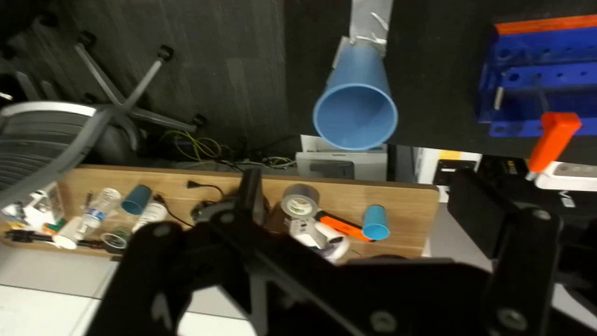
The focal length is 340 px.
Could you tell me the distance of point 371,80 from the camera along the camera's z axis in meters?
0.381

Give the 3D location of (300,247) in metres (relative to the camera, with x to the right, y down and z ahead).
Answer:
(0.000, 0.020, 0.087)

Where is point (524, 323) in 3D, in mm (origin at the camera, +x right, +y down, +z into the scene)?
(23, 16, 35)

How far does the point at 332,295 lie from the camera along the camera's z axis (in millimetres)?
74

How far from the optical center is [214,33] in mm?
1449

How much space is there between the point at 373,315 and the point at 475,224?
9.4 centimetres

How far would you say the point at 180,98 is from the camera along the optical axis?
1.714 metres

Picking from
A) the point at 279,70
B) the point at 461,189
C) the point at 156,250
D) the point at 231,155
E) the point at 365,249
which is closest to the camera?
the point at 156,250

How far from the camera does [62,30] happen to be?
5.205ft

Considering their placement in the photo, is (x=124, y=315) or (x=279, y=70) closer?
(x=124, y=315)

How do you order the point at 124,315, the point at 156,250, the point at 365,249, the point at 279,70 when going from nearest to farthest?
1. the point at 124,315
2. the point at 156,250
3. the point at 365,249
4. the point at 279,70

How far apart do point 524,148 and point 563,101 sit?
0.383 ft

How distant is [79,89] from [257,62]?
3.340 feet

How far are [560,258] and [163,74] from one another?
5.797 ft

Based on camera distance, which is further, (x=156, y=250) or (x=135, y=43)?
(x=135, y=43)

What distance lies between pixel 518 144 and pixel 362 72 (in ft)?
1.028

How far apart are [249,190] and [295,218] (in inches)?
36.22

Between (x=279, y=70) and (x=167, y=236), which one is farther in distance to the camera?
(x=279, y=70)

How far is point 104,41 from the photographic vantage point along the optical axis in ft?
5.203

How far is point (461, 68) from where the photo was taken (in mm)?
466

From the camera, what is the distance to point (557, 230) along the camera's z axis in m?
0.107

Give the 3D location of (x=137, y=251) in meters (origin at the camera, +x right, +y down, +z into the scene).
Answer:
(-0.043, 0.022, 0.090)

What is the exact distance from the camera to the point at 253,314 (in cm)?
10.4
